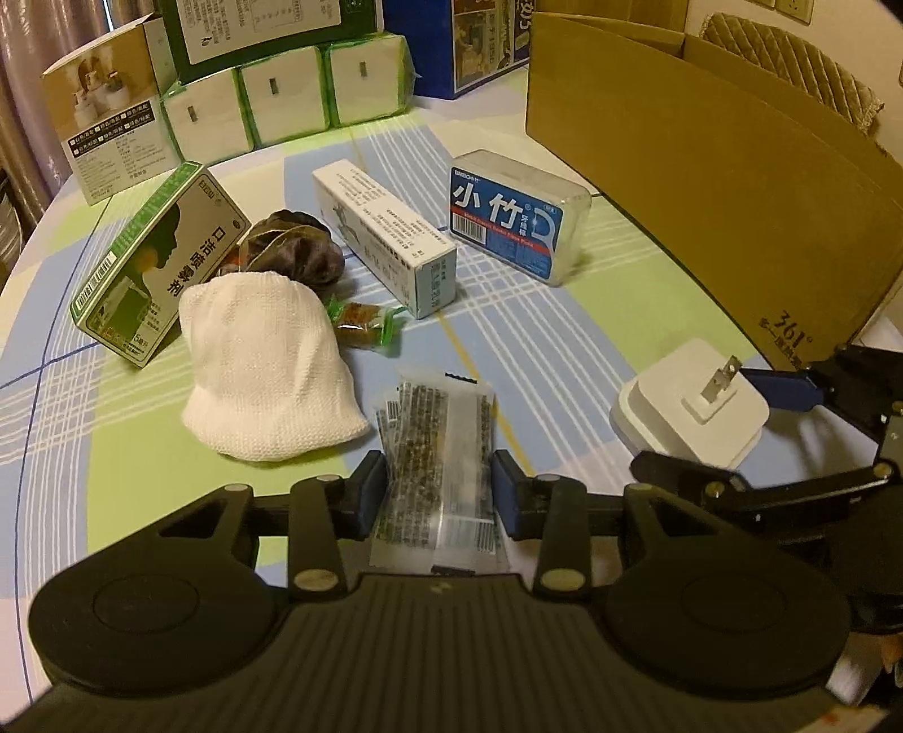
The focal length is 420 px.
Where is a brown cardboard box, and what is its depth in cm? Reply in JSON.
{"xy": [766, 194], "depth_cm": 16.0}
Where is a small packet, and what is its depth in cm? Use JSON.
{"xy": [362, 327], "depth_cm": 20.4}
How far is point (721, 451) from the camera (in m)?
0.138
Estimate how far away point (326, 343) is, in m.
0.173
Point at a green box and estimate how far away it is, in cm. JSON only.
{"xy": [189, 222], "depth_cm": 20.0}
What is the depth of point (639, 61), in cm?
19.8
